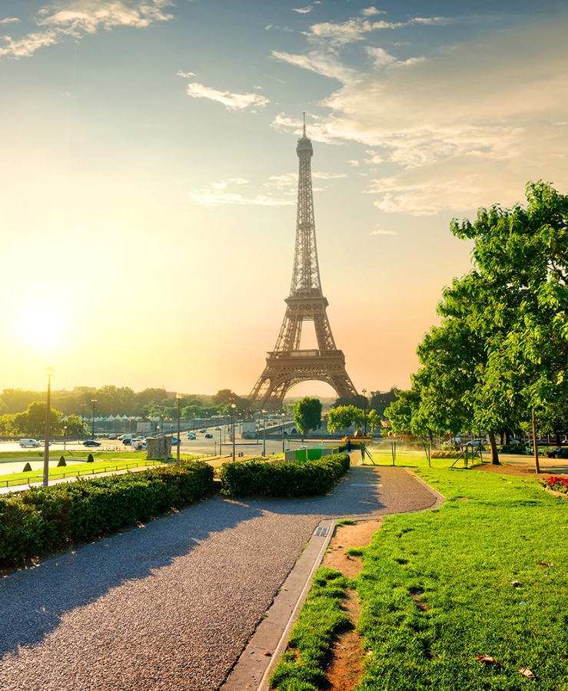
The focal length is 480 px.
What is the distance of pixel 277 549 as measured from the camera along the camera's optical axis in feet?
35.4

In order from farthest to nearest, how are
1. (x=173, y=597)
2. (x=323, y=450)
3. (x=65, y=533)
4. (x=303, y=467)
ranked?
(x=323, y=450)
(x=303, y=467)
(x=65, y=533)
(x=173, y=597)

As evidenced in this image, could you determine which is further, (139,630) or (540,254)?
(540,254)

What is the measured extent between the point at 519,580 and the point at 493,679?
3.22 m

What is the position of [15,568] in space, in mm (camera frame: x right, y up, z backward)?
(-5400, -4495, -9617)

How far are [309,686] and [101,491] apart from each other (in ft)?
30.3

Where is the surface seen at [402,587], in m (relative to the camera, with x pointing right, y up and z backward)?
(1.90, -3.88, -7.65)

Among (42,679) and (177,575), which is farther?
(177,575)

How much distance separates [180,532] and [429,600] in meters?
7.49

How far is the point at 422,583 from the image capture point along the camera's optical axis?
7.81m

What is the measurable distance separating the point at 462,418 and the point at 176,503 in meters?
18.5

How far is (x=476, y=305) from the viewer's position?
58.2 feet

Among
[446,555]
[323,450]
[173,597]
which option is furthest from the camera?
[323,450]

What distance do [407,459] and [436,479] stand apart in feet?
49.0

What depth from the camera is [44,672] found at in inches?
218

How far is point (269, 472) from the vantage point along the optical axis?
1853 centimetres

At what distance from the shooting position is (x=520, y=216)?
13.1 m

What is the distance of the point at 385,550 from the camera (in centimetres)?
1003

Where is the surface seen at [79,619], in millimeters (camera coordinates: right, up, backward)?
(-2982, -4008, -6969)

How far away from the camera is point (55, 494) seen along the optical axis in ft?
38.1

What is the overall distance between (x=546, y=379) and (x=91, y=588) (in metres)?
11.0

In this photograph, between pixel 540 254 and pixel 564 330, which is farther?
pixel 540 254

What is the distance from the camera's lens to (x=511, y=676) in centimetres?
506
